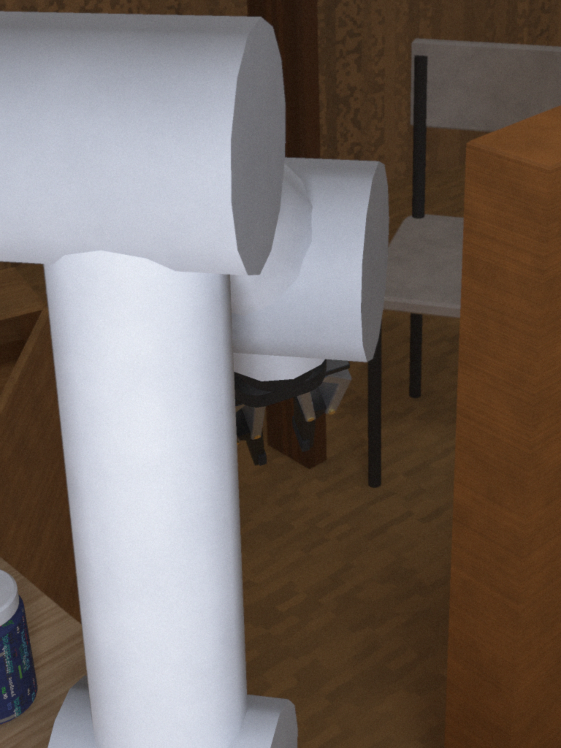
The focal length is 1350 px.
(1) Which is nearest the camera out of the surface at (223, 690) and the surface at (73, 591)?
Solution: the surface at (223, 690)
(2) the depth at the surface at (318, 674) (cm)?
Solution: ~239 cm
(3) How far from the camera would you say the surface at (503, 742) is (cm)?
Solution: ~197 cm
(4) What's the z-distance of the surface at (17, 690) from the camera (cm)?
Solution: ~98 cm
